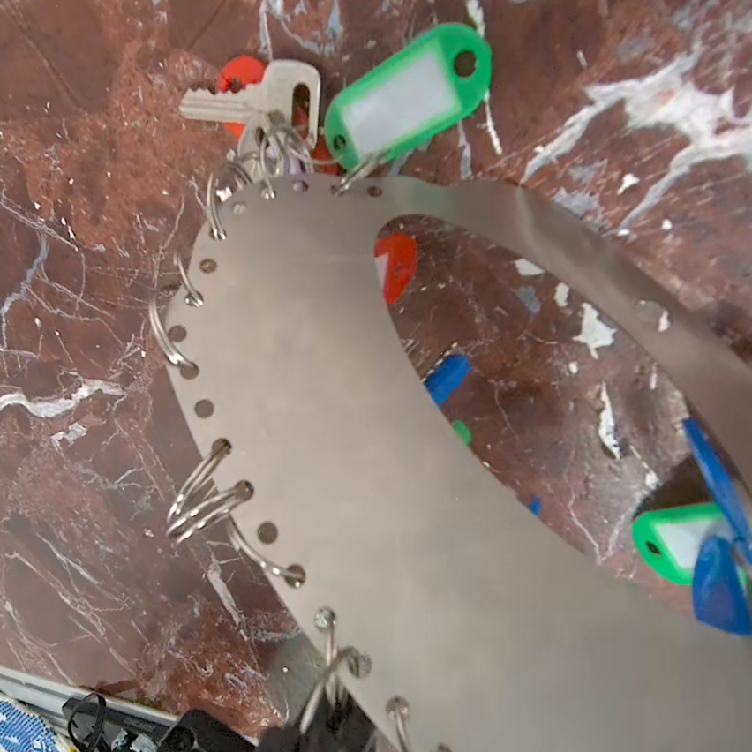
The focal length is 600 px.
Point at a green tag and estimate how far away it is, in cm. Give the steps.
Location: (413, 98)
Edge pixels: (385, 62), (434, 135)
Span in the image = sqrt((434 - 385)**2 + (135 - 62)**2) = 88 px
True span ~ 2.2 cm
Distance from the camera = focal length * true span / span in the image = 600 * 2.2 / 88 = 15.0 cm
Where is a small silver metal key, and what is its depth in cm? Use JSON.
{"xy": [207, 106], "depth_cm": 19.2}
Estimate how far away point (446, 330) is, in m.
0.192
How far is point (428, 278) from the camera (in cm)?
18.7
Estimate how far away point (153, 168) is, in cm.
22.1
